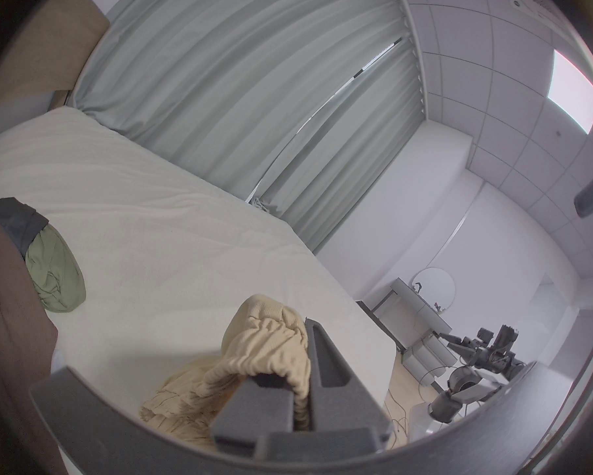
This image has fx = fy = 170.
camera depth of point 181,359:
21.2 centimetres
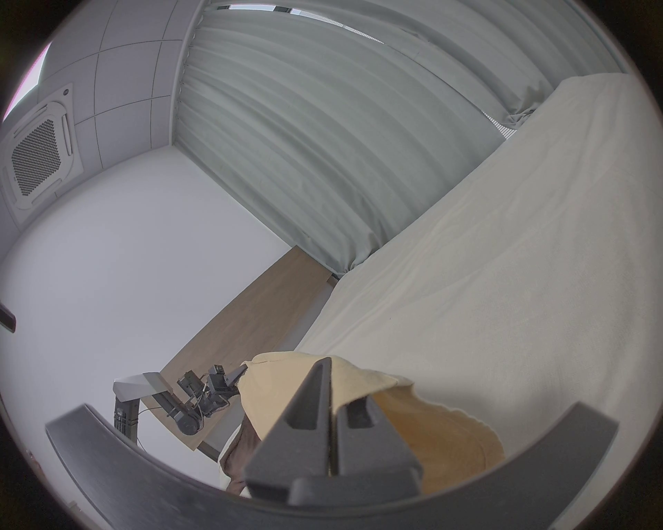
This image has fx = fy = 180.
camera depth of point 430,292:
37.9 centimetres
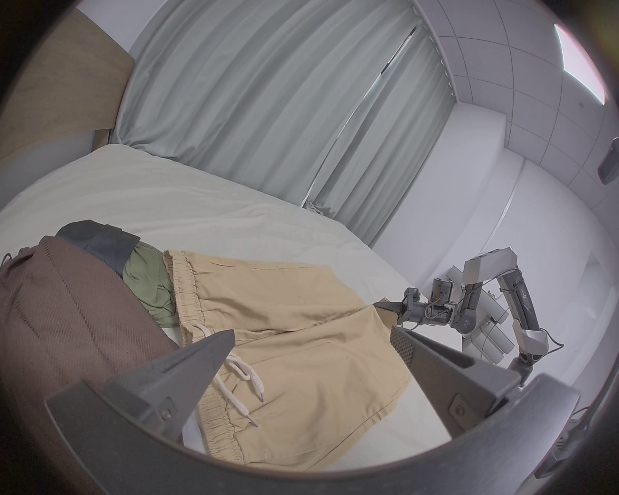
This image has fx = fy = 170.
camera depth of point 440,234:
179.1 centimetres
